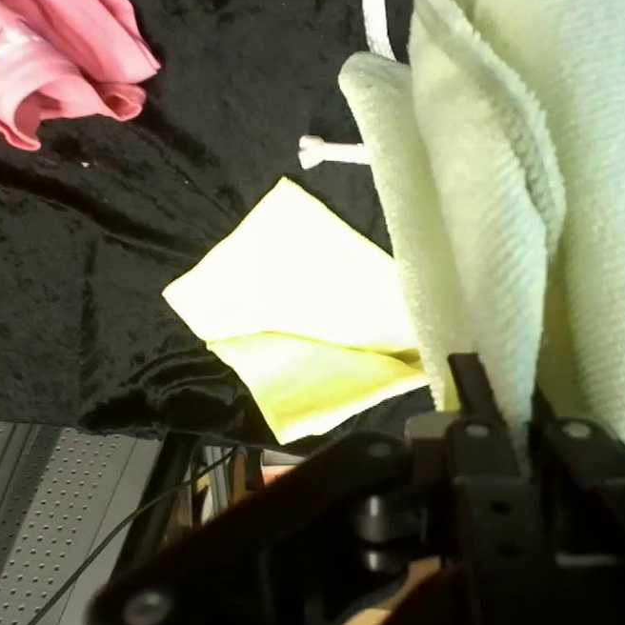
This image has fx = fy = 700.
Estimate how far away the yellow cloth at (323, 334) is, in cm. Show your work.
Physical size ≈ 18.0 cm
Edges: (237, 228), (378, 402)
Size in the image = √((378 − 237)² + (402 − 228)²) = 224 px
Distance = focal length × physical size ÷ size in the image = 700 × 18.0 ÷ 224 = 56.2 cm
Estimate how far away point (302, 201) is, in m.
0.515
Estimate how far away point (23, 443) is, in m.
1.305
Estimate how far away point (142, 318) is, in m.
0.599
